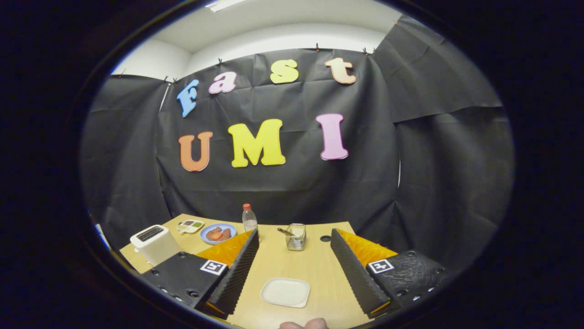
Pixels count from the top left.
Could you estimate how far the wooden table at [319, 269] is from the camera? Answer in a sentence.
The camera sees the wooden table at [319, 269] at a depth of 389 mm.
Say the depth of the blue plate at [218, 234]. Answer in a sentence.
The blue plate at [218, 234] is at a depth of 599 mm.
What depth would a depth sensor at the camera report for the small white dish at [191, 225]? Answer in a sentence.
Relative to the camera, the small white dish at [191, 225] sits at a depth of 661 mm.
Checking: how far is point [422, 170] from my camera right now? Tell me briefly.
From the lens, point [422, 170] is about 558 mm away.
What's the distance to point [400, 91] from the camera position? Tell me briefly.
Point [400, 91] has a depth from the camera of 597 mm.
Which is nearer to us in this shot, point [256, 214] or point [266, 227]? Answer in a sentence.
Of point [266, 227] and point [256, 214], the one nearer the lens is point [266, 227].
Estimate the camera's range to point [343, 165]. Answer in a sentence.
The estimated depth of point [343, 165] from the camera is 851 mm.
So is point [417, 201] further from the camera than 950 mm, would you say?
No.
